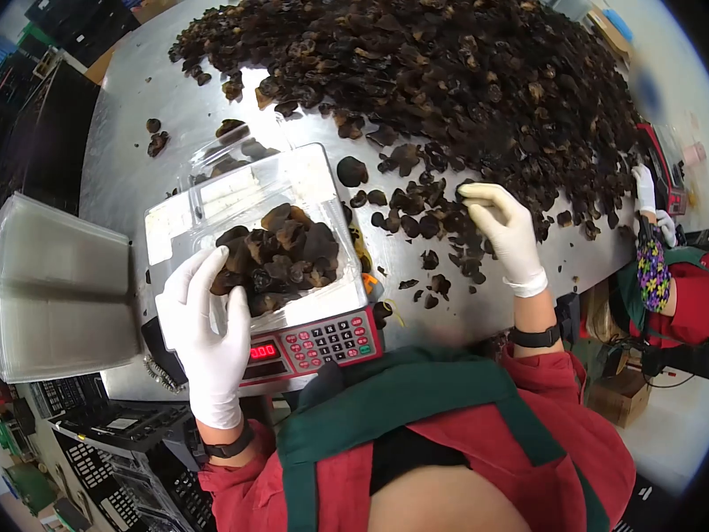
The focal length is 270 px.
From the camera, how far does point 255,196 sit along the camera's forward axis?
323 millimetres

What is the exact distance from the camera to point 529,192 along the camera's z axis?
1.335ft

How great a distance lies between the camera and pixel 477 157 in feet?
1.396

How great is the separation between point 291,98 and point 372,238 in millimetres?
303

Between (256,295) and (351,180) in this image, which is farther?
(351,180)

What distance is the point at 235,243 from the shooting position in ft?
0.905

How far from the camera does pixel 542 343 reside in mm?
290

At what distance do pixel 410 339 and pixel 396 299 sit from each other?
0.071 meters

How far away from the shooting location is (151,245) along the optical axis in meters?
0.322

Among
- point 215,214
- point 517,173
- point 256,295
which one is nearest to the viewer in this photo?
point 256,295

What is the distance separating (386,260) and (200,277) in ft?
0.950

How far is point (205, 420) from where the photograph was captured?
0.702 ft

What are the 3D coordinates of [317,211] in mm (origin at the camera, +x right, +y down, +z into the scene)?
(-44, -66, 322)

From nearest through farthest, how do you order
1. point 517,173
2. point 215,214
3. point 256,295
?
point 256,295 → point 215,214 → point 517,173

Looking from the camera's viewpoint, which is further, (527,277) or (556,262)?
(556,262)

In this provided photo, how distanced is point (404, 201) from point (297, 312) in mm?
239

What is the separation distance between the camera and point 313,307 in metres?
0.314

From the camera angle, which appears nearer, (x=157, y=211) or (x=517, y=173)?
(x=157, y=211)

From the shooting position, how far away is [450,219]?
42.9cm

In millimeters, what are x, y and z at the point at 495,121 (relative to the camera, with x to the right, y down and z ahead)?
(264, -261, 398)

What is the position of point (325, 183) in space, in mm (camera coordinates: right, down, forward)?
(-36, -101, 325)

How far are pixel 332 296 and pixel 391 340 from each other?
0.165 metres

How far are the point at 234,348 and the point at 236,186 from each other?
21.5 cm
